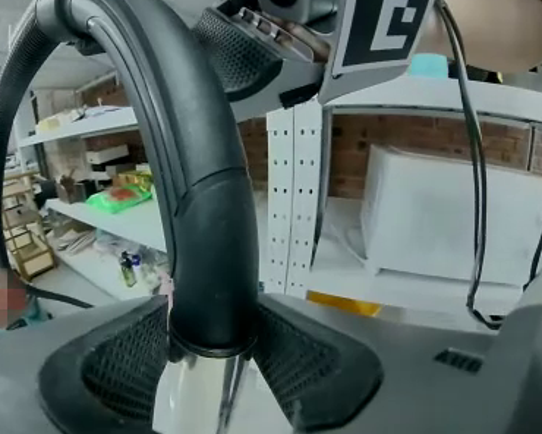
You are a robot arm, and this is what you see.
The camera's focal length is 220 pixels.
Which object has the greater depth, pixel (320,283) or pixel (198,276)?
pixel (320,283)
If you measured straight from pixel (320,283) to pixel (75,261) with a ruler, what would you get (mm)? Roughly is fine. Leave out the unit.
1450
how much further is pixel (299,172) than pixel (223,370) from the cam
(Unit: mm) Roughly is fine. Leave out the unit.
366
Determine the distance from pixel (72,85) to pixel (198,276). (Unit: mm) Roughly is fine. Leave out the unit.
2113
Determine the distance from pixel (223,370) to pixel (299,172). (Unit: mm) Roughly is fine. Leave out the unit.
403
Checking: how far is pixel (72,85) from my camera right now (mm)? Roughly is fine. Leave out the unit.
1105
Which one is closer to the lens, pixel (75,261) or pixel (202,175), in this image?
pixel (202,175)
